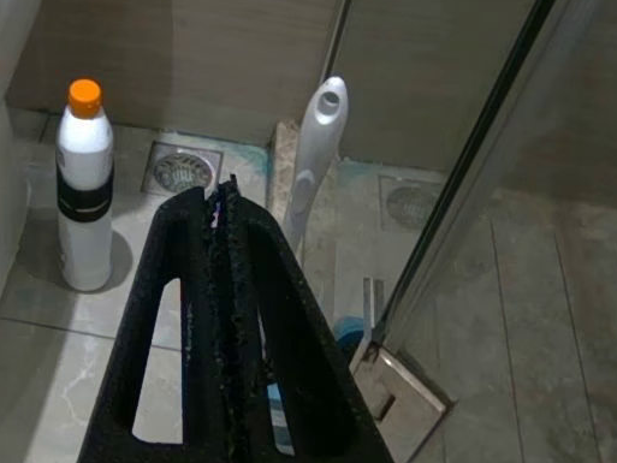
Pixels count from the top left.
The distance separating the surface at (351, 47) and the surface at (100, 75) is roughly 13 inches.
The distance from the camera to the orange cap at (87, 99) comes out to 26 inches.
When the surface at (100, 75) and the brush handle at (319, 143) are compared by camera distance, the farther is the surface at (100, 75).
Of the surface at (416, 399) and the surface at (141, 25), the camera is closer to the surface at (416, 399).
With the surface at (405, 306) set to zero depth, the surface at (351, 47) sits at 16 inches.
